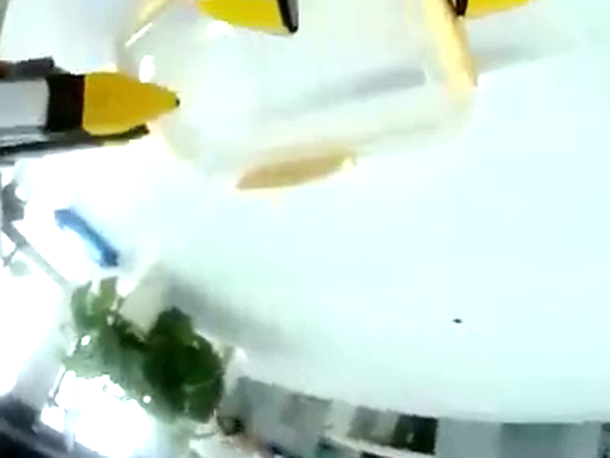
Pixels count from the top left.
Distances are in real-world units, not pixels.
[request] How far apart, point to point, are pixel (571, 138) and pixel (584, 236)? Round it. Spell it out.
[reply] ten centimetres
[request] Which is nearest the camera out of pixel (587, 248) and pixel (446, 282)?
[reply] pixel (587, 248)
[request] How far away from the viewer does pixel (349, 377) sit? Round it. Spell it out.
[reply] seventy-nine centimetres
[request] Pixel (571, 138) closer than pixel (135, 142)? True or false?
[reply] true
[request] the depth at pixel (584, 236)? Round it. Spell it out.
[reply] twenty-three centimetres
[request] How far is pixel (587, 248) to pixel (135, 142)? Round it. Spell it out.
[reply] forty-four centimetres
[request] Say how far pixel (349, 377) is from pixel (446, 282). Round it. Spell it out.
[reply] fifty-three centimetres
